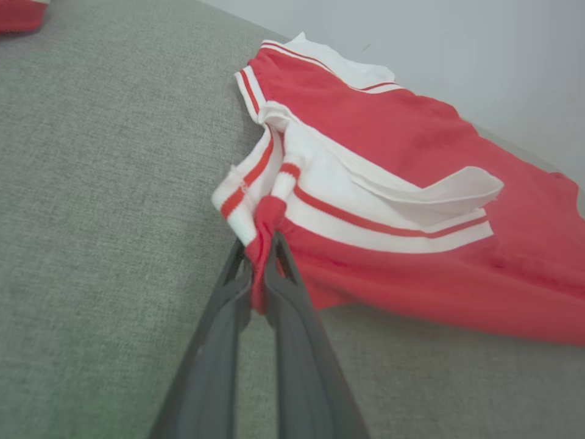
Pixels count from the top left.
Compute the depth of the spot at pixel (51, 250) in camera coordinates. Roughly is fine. It's about 11 cm away.
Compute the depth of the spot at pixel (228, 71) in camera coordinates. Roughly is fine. It's about 23 cm away.
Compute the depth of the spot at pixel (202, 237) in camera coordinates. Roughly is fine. It's about 14 cm away.
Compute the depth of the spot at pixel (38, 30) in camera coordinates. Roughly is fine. It's about 17 cm away.
